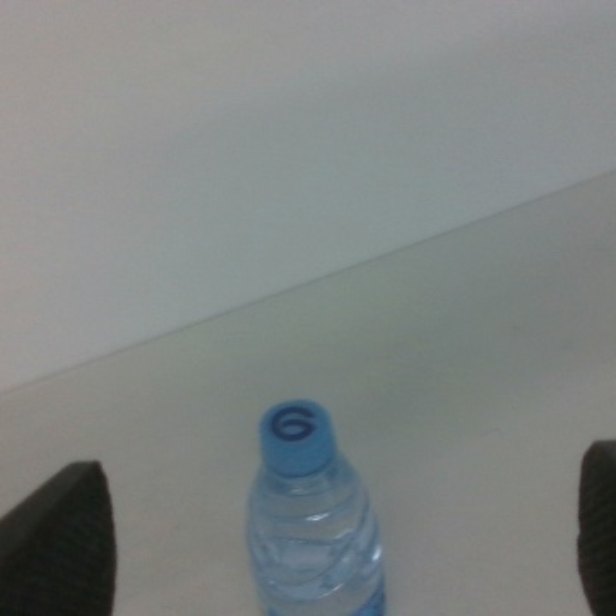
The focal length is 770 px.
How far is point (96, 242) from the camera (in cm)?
55.7
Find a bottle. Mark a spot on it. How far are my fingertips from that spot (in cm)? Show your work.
Where the fingertips would meet: at (353, 509), depth ≈ 11.9 cm
Bottle: at (315, 524), depth ≈ 32.9 cm
Ahead = object depth - fingertip depth = 32.9 - 11.9 = 21.0 cm
Right of the fingertips ≈ -0.9 cm
Down from the fingertips ≈ 6.1 cm
Straight-line distance = √(ahead² + right² + down²) = √(21.0² + (-0.9)² + 6.1²) = 21.9 cm
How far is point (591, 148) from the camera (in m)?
0.73
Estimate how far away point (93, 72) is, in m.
0.49
